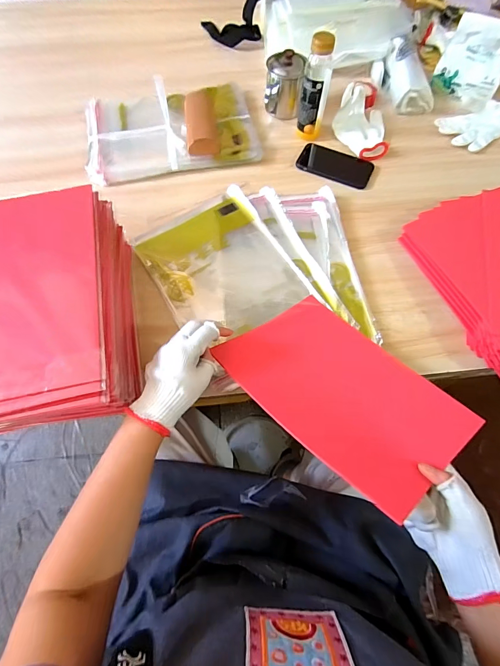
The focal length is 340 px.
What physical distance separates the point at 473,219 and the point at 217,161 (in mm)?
485

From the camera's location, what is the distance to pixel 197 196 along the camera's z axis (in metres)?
0.667

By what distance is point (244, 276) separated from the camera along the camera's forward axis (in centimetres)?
59.2

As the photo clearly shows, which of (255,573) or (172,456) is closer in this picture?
(255,573)

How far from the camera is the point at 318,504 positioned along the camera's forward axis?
0.509 meters

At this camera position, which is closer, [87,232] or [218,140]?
[87,232]

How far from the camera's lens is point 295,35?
0.746 meters

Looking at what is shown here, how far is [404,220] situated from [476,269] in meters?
0.155

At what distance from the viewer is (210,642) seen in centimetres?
25.5

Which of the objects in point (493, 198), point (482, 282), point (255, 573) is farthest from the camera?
point (493, 198)

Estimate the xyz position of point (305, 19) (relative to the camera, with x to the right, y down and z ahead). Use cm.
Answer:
(12.2, -68.6, 74.8)

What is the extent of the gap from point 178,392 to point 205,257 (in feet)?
0.949

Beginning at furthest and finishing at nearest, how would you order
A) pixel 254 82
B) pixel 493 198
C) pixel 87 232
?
pixel 254 82, pixel 493 198, pixel 87 232

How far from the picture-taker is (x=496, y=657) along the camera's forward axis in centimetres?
32.7

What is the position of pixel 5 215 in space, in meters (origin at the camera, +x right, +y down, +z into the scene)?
(-0.324, -0.156, 0.453)

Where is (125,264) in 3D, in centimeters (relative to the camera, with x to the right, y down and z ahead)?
(-20.2, -11.0, 55.1)

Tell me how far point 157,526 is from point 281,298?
14.98 inches

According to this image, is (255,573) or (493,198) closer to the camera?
(255,573)

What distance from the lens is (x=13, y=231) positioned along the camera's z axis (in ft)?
1.477

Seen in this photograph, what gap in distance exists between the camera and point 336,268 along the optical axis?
0.588 m

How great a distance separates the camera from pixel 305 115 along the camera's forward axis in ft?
2.242

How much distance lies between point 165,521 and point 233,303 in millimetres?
339

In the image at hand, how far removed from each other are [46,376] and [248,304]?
30.9 centimetres
